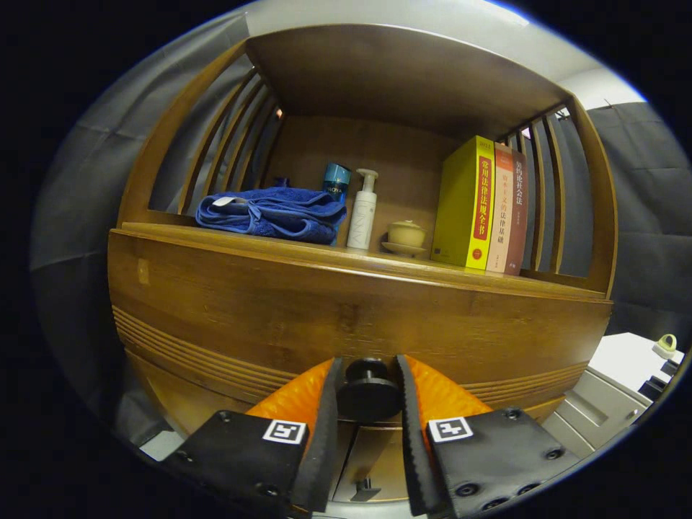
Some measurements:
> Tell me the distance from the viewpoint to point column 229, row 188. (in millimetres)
418 mm
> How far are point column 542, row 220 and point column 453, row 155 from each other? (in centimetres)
26.8 cm
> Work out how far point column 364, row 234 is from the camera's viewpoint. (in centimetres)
49.4 cm
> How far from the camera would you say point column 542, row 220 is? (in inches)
12.2 in
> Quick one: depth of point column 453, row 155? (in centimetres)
45.8 cm
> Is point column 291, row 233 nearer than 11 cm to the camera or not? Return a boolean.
false
